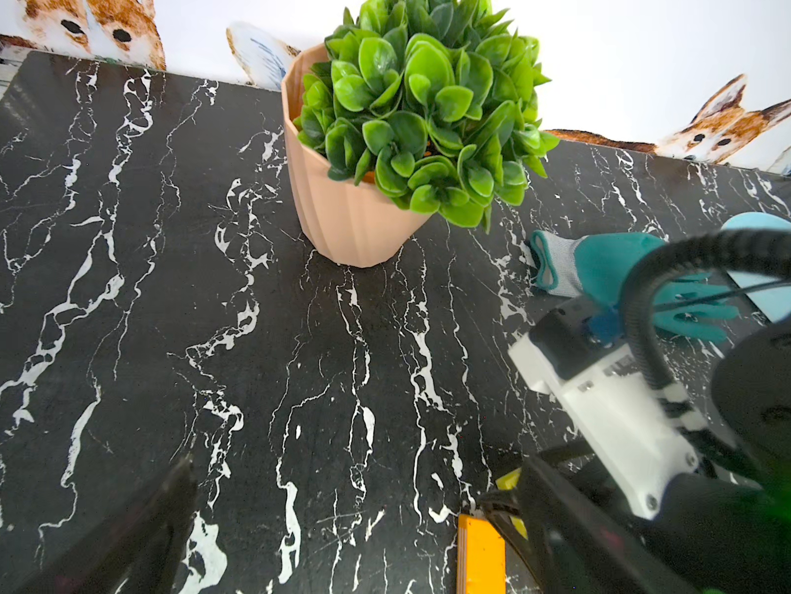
The orange block at (481, 545) — how much sideways and how much up or down to line up? Report lengths in cm. Reply in plain English.
Answer:
Needs 8.2cm to the right and 15.9cm down to point at the orange block at (481, 545).
The potted plant at (412, 102) — how much sideways and how much up or down to line up? Report lengths in cm. Reply in plain English.
Answer:
Needs 2.6cm to the right and 9.2cm up to point at the potted plant at (412, 102).
How distant is the teal glove at (586, 265) from the gripper fingertips? Report lengths in cm. Tell me briefly.
Answer:
About 35.0cm from the teal glove at (586, 265).
How far forward of the tool tip is the orange block at (481, 545), along the tool axis? Report lengths in cm. Tell me briefly.
Answer:
About 6.6cm, forward only.
Determine the axial distance between the fingertips and the potted plant at (412, 102). Report lengths in cm. Tell me briefly.
Answer:
About 12.4cm along the axis.
